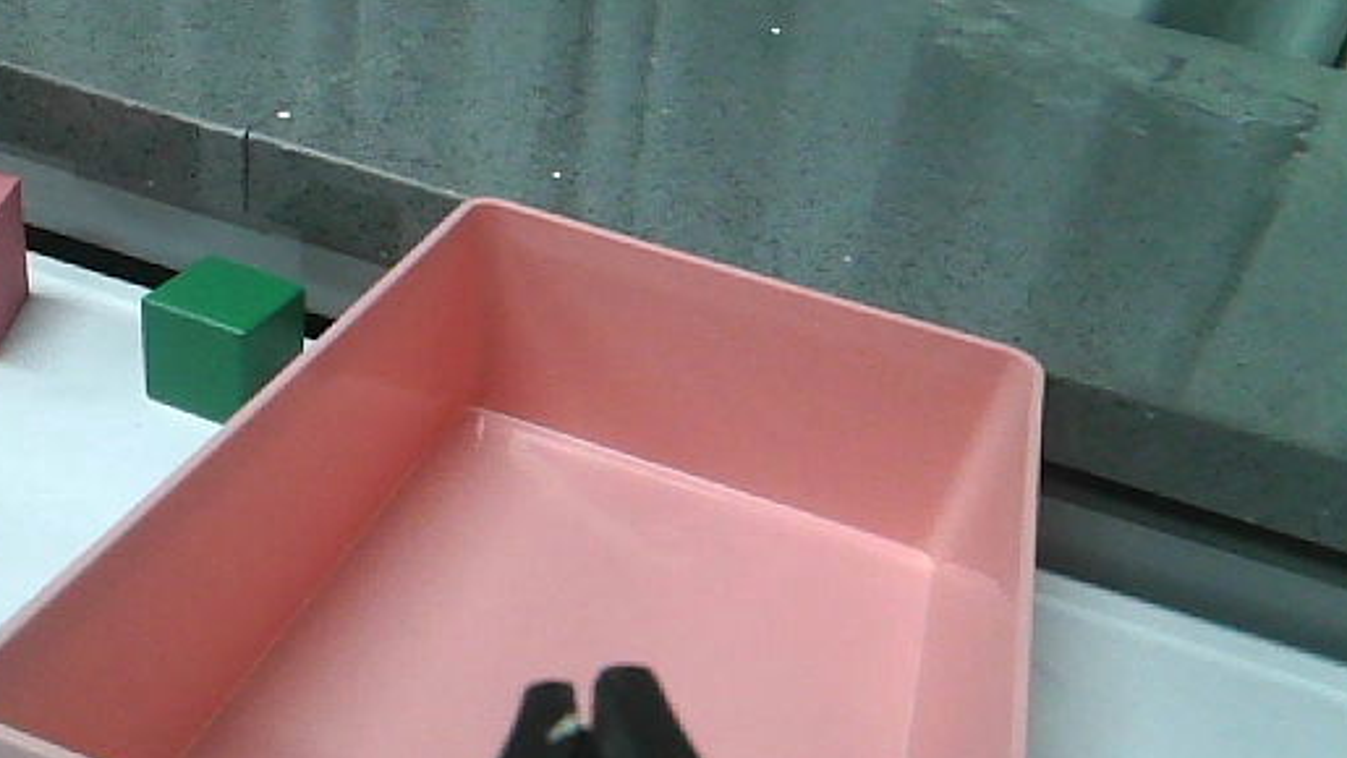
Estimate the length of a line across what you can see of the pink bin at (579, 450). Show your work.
Real size: about 26.2 cm
Edge pixels: (28, 606), (1026, 648)
Apparent size = sqrt((1026 - 28)^2 + (648 - 606)^2) = 999 px
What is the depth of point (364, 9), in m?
0.727
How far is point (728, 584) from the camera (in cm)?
50.8
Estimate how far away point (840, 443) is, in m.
0.532
